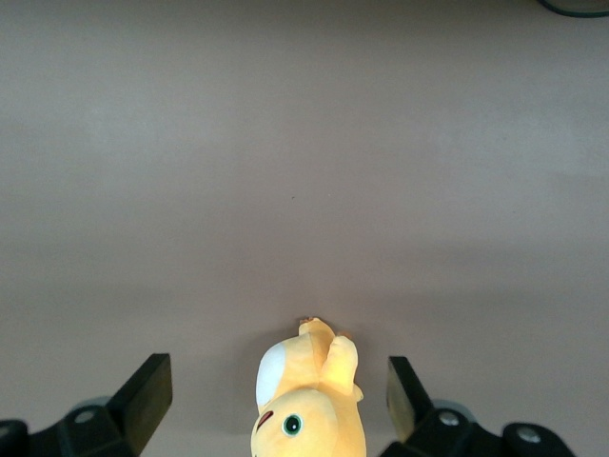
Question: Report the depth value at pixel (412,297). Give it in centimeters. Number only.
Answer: 53.6

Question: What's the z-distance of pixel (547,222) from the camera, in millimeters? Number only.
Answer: 525

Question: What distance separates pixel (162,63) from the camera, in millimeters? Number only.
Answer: 502

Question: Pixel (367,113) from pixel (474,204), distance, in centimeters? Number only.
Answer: 19.2

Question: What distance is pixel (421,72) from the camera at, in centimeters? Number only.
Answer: 50.2

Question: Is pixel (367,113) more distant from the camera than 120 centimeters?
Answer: No.

